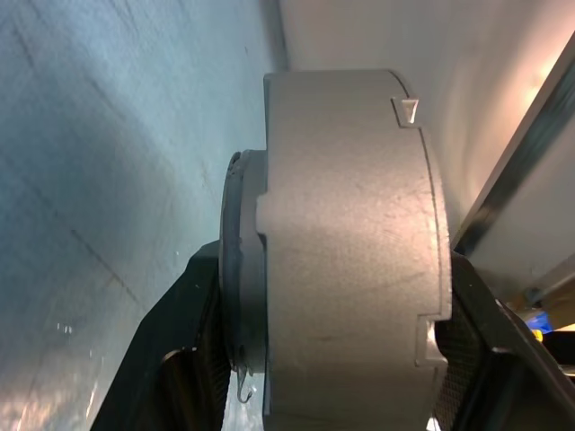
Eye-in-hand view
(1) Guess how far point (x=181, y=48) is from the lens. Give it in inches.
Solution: The camera is 7.4 in from point (x=181, y=48).
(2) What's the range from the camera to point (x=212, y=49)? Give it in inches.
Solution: Its depth is about 9.3 in.
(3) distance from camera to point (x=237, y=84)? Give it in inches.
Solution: It's 11.5 in away.
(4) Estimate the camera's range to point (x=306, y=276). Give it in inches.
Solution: Close to 2.3 in.
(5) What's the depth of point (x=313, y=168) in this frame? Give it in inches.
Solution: About 2.5 in from the camera.
